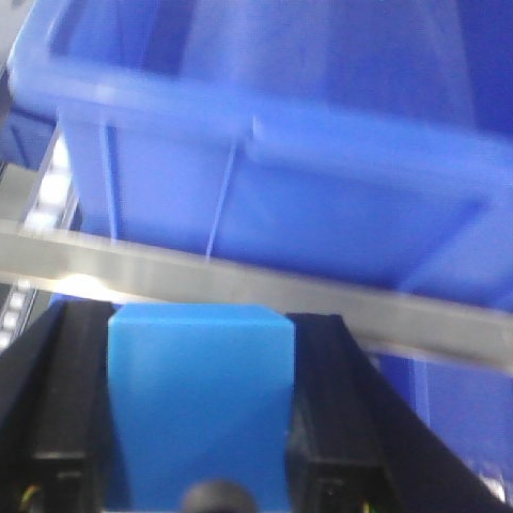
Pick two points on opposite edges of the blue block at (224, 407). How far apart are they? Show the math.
True size: about 3.2 cm
Edge pixels: (110, 406), (290, 409)
Size in pixels = sqrt((290 - 110)^2 + (409 - 406)^2) = 180 px
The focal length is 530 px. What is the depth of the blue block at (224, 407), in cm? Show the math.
Distance from the camera = focal length * true size / size in pixels = 530 * 3.2 / 180 = 9.4 cm
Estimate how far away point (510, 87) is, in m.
0.464
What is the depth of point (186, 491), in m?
0.096
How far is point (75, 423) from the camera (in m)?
0.081
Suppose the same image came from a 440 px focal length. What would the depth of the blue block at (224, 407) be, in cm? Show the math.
Distance from the camera = focal length * true size / size in pixels = 440 * 3.2 / 180 = 7.8 cm
